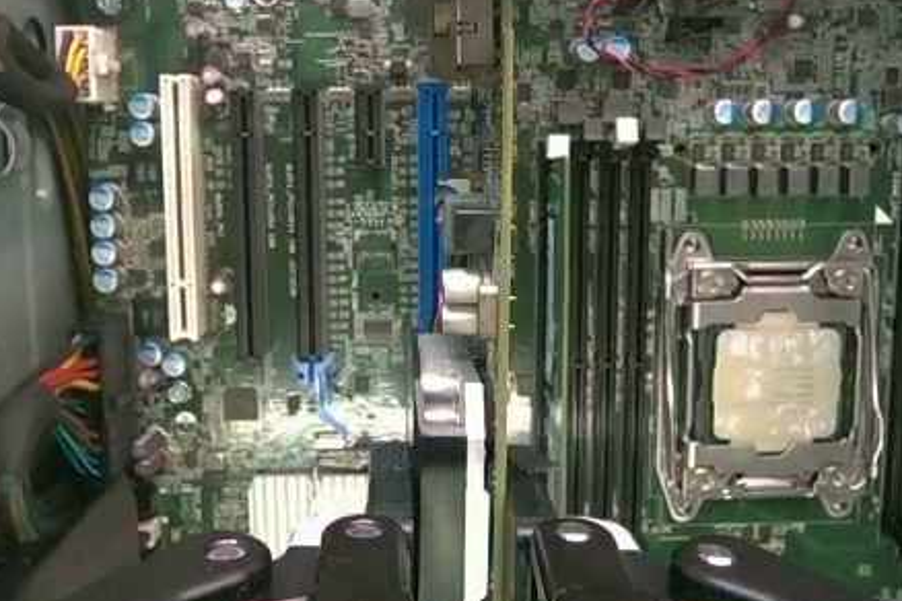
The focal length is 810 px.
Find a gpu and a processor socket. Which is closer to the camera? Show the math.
Gpu: pixel (460, 451), depth ≈ 12.4 cm
Processor socket: pixel (773, 381), depth ≈ 27.4 cm
Comparison: 12.4 < 27.4
Closer to the camera: gpu
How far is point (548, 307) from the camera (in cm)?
27.6
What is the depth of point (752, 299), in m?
0.273
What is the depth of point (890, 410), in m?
0.282
